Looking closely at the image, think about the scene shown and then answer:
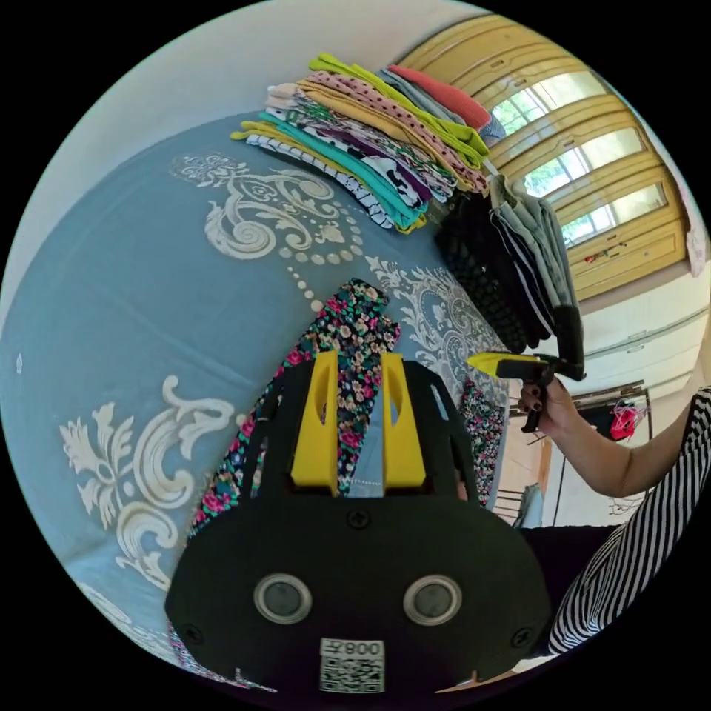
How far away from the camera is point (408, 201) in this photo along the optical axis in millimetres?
322

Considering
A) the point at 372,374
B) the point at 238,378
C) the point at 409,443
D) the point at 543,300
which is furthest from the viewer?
the point at 543,300

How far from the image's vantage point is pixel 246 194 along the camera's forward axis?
0.25 meters

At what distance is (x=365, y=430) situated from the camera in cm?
26.6

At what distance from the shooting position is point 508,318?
1.707 feet

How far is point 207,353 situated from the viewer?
19.5 centimetres

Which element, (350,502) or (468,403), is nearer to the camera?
(350,502)

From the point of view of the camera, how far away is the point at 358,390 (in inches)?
10.89

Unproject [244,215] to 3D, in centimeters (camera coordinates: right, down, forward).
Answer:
(-17.7, -22.7, 24.3)

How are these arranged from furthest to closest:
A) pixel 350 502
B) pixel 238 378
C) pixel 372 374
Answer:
pixel 372 374, pixel 238 378, pixel 350 502

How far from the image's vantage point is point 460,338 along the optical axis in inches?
18.02

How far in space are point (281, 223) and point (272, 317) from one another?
17.0 centimetres

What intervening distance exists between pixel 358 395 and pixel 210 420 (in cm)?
18.2

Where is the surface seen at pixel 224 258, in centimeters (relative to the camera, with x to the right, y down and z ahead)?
(-18.0, -13.9, 22.0)

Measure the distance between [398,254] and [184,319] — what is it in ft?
1.31

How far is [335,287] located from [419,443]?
277 mm

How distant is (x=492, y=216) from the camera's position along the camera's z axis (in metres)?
0.34

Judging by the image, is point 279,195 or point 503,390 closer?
point 279,195

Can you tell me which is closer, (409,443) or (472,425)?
(409,443)

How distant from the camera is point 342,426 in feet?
0.84

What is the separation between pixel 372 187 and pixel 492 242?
0.31 m

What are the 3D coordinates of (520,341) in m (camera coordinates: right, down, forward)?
(0.518, -0.073, 0.557)

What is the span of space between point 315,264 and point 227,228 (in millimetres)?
146
